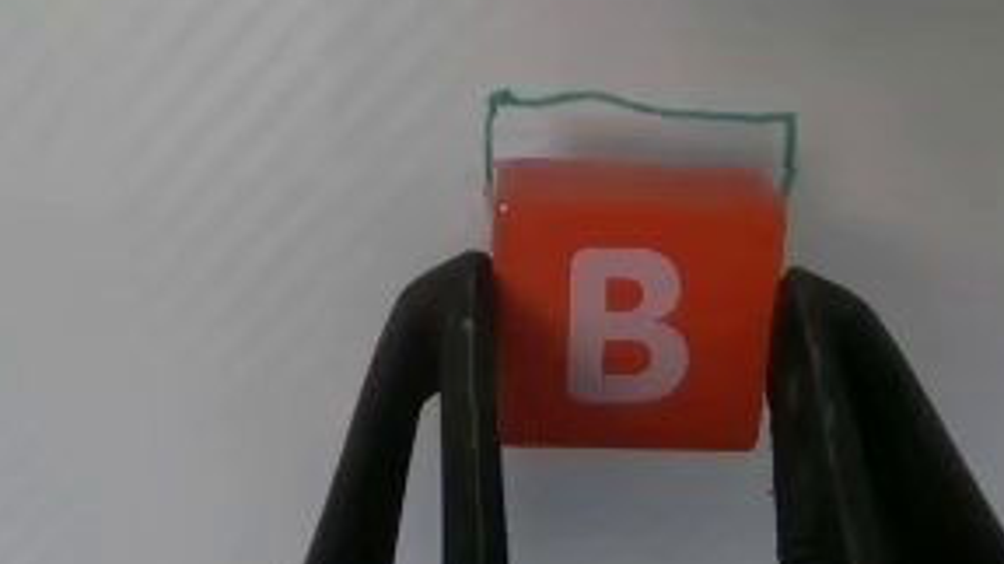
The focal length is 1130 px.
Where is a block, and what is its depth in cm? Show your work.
Position in the image: (638, 246)
Edge pixels: (632, 445), (639, 164)
Apparent span = sqrt((639 - 632)^2 + (445 - 164)^2) = 281 px
True span ≈ 3.4 cm
Depth = focal length * true span / apparent span = 1130 * 3.4 / 281 = 13.7 cm
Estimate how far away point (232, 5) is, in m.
0.141
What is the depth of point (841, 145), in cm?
14.8
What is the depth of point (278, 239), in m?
0.155
